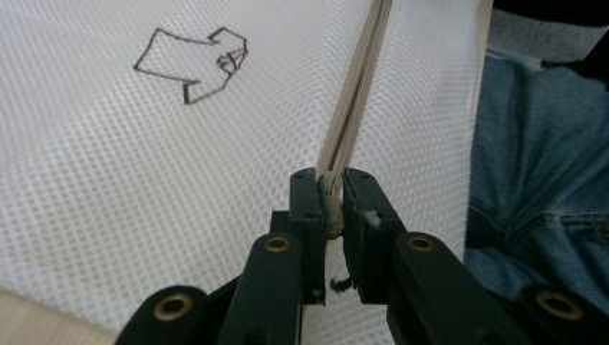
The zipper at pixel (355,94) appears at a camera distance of 19 centimeters.
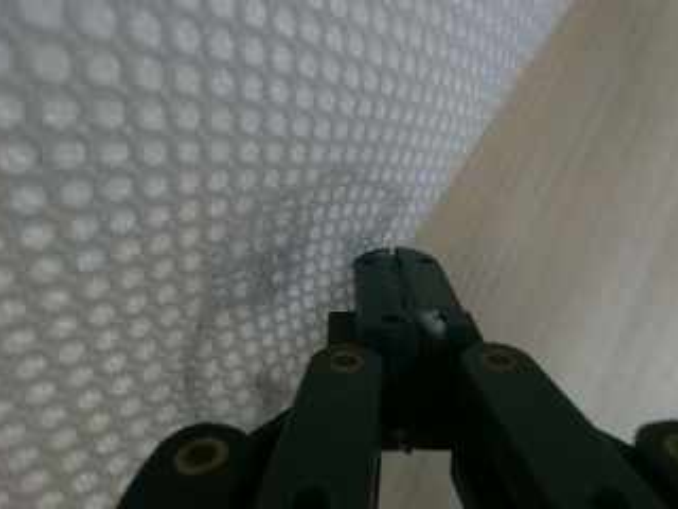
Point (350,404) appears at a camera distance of 6 centimeters.
